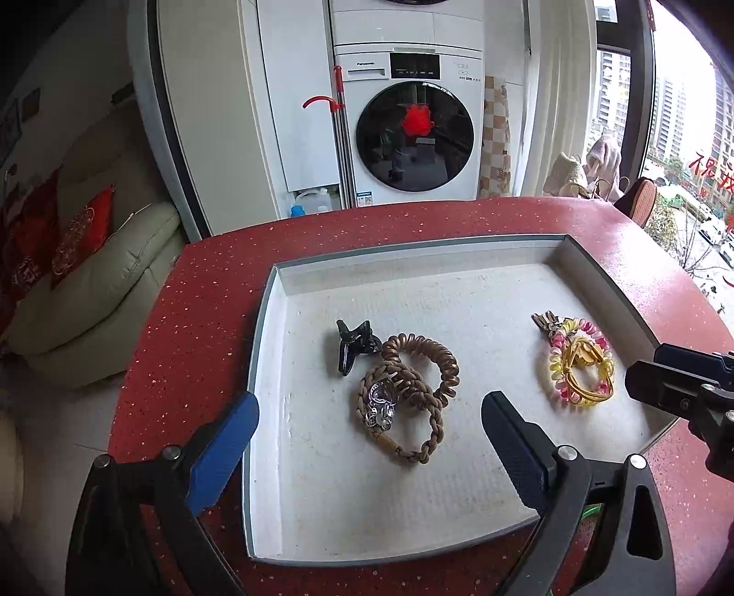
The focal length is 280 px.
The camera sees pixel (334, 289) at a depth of 24.4 centimetres.
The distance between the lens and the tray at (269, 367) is 17.6 centimetres.
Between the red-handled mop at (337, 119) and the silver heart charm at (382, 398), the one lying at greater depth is the red-handled mop.
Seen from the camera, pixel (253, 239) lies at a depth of 33.4 centimetres.
